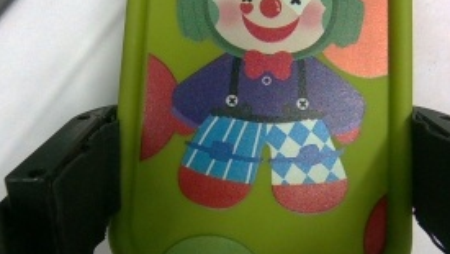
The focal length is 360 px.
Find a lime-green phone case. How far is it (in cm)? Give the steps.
Position in the image: (265, 105)
Endpoints: (118, 108), (409, 108)
Size in the image = 409 - 118 = 291 px
Actual size ~ 7.2 cm
Distance = focal length * actual size / size in the image = 360 * 7.2 / 291 = 8.9 cm
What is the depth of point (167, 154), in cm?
8.9
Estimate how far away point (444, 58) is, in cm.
13.0
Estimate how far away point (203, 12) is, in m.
0.092
